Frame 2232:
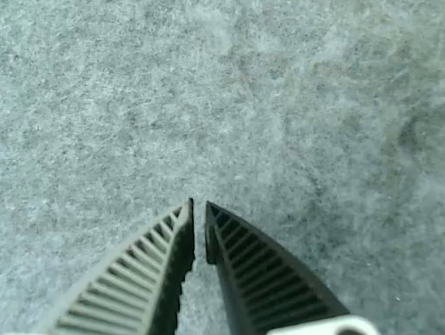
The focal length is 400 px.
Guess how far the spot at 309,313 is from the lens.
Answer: About 8.4 cm
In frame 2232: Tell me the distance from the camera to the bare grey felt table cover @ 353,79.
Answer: About 15.0 cm
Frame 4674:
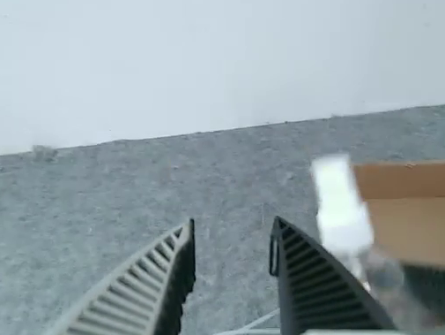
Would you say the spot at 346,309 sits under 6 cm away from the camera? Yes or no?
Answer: No
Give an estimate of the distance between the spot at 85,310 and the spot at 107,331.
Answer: About 0.8 cm
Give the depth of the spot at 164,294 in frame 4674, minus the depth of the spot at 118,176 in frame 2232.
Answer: -5.8 cm
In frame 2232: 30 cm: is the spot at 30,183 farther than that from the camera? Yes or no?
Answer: No
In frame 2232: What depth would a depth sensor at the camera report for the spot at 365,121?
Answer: About 14.7 cm
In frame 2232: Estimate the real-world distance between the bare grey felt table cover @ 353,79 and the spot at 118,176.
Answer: About 9.5 cm
